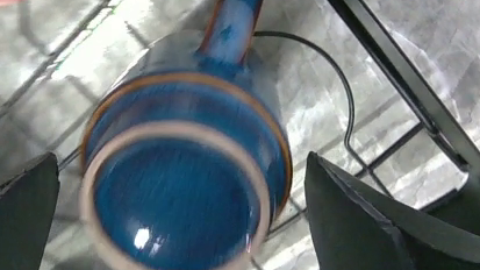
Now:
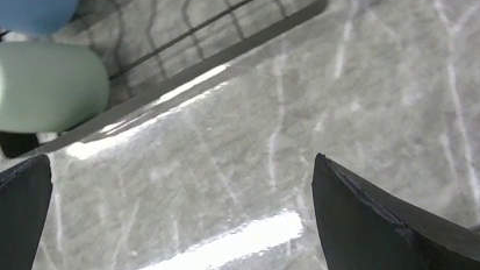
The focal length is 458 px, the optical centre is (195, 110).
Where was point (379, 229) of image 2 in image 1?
on the gripper
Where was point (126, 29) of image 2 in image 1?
hidden
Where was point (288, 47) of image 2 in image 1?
hidden
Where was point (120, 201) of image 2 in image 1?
out of view
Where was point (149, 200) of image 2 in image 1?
out of view
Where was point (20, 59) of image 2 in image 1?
out of view
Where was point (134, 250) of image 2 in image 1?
out of view
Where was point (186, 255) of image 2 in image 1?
out of view
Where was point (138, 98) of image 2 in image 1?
out of view
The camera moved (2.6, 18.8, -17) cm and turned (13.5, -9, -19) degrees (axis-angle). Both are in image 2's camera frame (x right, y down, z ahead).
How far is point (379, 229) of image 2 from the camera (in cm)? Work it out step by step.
Match in image 1: it moves with the camera, so can't triangulate
Estimated depth ≈ 9.2 cm
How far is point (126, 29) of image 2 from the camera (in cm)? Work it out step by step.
Match in image 1: hidden, so can't triangulate
Estimated depth ≈ 39.8 cm
